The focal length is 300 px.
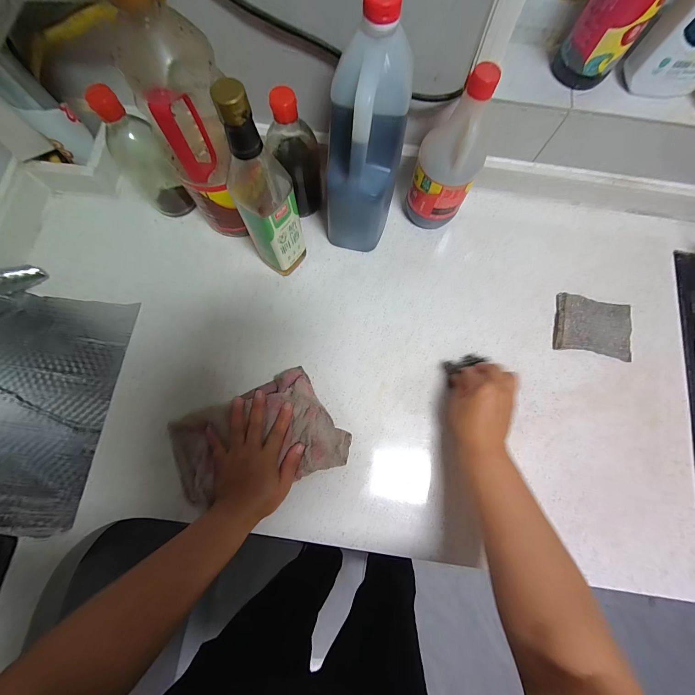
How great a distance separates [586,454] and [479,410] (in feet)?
0.720

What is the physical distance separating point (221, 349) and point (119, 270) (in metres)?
0.223

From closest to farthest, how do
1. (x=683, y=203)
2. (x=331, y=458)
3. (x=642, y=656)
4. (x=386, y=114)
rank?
1. (x=386, y=114)
2. (x=331, y=458)
3. (x=683, y=203)
4. (x=642, y=656)

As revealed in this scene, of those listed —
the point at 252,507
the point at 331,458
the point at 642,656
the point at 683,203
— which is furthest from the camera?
the point at 642,656

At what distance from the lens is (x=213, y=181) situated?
38.9cm

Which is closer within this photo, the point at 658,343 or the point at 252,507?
the point at 252,507

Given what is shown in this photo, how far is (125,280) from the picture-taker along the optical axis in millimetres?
491

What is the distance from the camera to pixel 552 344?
484mm

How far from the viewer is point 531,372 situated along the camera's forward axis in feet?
1.551

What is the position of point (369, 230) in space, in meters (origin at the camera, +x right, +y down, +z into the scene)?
(0.032, -0.170, 0.442)

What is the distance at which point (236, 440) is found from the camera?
0.411 m

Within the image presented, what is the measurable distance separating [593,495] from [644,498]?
77 millimetres

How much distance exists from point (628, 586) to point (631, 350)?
0.338m

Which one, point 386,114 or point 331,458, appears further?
point 331,458

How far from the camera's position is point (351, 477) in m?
0.429

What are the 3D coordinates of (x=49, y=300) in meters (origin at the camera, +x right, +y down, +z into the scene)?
(-0.476, -0.076, 0.486)

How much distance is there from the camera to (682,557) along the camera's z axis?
427 mm

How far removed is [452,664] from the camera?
0.965 metres

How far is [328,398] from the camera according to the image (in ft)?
1.484

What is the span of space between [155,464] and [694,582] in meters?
0.769

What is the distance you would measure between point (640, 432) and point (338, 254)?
54.1cm

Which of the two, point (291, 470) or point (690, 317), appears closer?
point (291, 470)

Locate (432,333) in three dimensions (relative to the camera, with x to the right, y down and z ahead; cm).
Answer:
(13.6, -2.2, 48.4)
